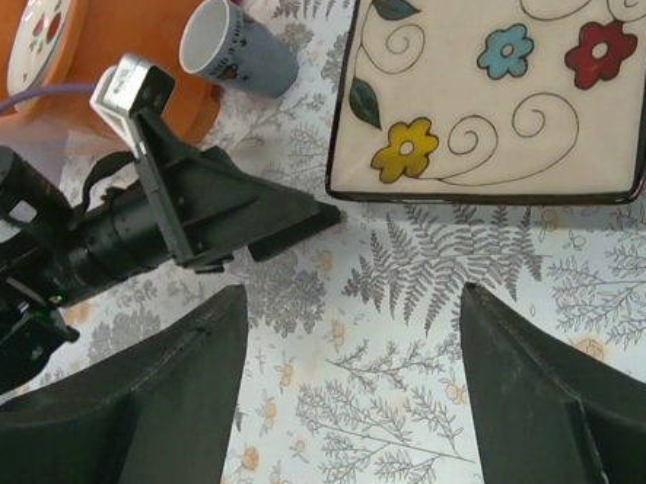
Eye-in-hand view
Out of point (604, 70) and point (255, 478), closest to the camera is point (604, 70).
The range from the camera to point (449, 25) is 364 mm.
Of point (200, 175) and point (305, 449), the camera is farther from point (305, 449).
Judging by eye, point (295, 70) is 523 mm from the camera.
The picture puts point (82, 235) at a depth of 391 mm.
